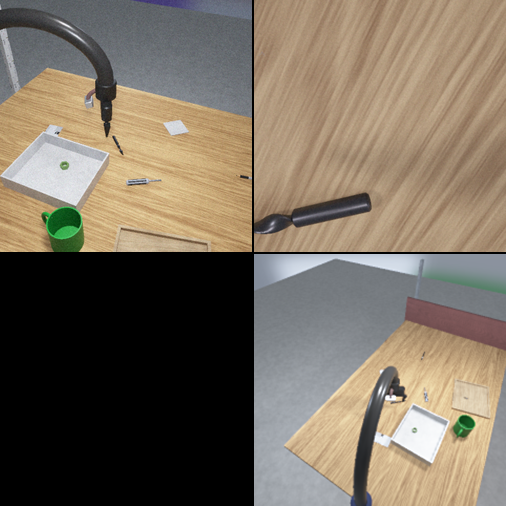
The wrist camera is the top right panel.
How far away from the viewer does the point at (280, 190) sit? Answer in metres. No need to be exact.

~0.16 metres

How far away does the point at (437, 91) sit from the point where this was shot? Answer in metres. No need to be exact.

~0.15 metres

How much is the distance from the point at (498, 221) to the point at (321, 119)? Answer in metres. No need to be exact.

~0.11 metres

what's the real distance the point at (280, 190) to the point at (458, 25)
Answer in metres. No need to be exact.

~0.13 metres

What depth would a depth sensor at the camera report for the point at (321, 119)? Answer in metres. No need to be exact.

~0.15 metres

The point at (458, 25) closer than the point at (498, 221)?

yes

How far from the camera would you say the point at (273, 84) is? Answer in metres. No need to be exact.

~0.15 metres

